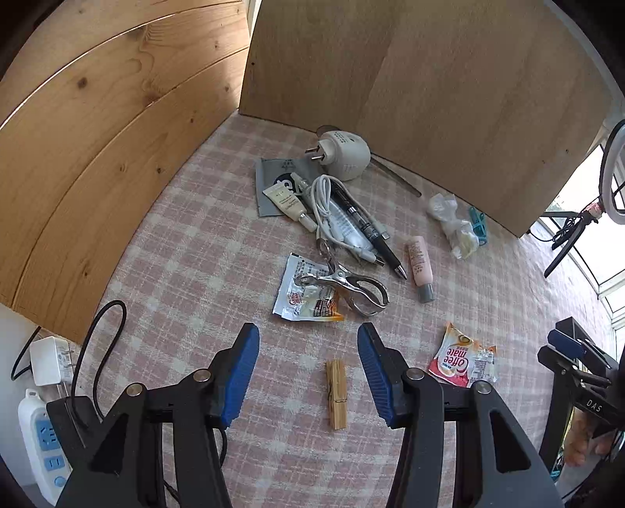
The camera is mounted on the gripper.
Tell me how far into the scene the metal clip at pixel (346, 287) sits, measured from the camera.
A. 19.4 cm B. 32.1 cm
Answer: A.
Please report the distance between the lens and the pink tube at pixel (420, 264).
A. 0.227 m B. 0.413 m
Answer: A.
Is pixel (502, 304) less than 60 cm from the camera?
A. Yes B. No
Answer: A.
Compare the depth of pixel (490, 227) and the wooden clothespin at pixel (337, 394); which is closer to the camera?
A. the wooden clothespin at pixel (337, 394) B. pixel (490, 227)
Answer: A.
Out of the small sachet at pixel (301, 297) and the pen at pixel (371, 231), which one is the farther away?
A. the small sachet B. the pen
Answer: B.
